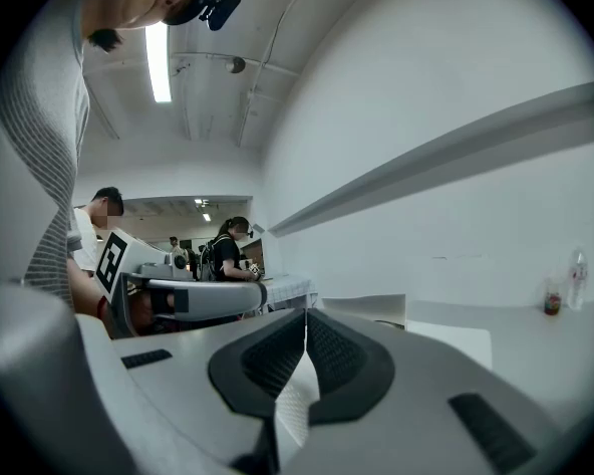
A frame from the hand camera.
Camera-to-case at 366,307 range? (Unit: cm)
approximately 24.2 centimeters
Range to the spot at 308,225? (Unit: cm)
approximately 165.5 centimeters
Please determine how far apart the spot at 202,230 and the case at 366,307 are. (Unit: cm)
approximately 551.5 centimeters
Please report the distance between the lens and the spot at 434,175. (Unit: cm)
approximately 53.4 centimeters
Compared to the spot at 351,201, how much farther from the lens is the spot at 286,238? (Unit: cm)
approximately 120.5 centimeters
